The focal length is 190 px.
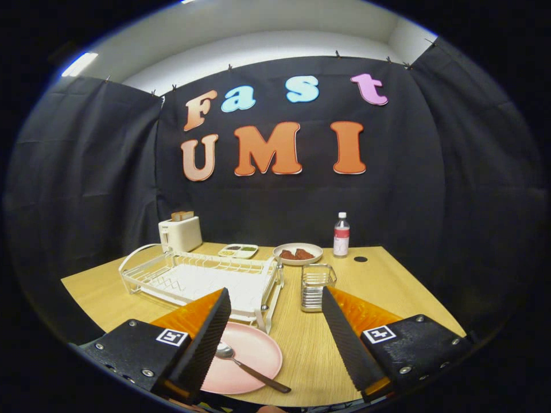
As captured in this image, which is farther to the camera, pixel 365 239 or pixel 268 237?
pixel 268 237

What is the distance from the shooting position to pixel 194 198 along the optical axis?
3.255 ft

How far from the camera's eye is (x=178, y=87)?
0.954m

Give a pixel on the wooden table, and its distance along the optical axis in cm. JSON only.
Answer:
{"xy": [395, 287], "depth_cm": 38.1}

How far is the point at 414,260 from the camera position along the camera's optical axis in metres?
0.709

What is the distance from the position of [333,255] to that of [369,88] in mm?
946

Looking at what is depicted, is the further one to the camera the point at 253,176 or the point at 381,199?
the point at 253,176

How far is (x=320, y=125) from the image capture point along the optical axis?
779 millimetres

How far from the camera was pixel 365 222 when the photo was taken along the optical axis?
0.779 m

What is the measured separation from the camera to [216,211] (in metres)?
0.964

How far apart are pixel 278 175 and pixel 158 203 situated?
2.615ft

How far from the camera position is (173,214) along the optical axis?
72.7 cm

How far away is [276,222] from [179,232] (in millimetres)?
445

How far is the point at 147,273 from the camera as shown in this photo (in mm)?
486

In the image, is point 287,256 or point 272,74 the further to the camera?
point 272,74

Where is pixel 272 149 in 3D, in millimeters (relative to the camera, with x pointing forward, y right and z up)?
(849, -15, 309)

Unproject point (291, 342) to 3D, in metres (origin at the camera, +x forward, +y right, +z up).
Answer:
(0.248, 0.028, -0.275)

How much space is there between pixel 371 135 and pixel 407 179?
0.937 ft
